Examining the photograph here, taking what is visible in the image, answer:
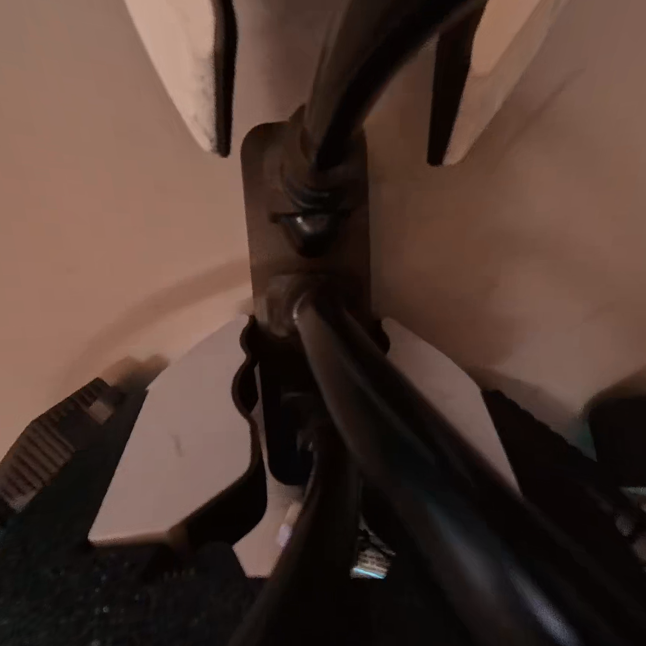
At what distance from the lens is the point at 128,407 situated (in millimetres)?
84

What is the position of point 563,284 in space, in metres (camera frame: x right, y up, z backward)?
(0.091, 0.013, -0.147)

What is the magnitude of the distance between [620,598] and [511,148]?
5.38 inches

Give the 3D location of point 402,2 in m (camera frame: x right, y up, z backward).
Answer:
(0.008, 0.031, -0.040)

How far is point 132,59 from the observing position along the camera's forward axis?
0.138 meters

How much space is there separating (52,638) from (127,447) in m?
0.033

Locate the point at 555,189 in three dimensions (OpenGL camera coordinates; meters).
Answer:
(0.084, 0.047, -0.142)

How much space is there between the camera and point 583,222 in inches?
5.66

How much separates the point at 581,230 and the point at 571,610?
0.134 metres

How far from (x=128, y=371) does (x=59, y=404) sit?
2.9 cm

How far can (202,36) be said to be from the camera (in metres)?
0.069

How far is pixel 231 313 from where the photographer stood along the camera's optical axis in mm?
149

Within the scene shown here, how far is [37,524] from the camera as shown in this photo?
0.195 ft

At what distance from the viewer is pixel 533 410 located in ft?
0.502

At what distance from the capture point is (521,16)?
0.071 m

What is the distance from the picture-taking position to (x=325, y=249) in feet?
0.357

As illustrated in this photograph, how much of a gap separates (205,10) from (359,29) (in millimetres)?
37
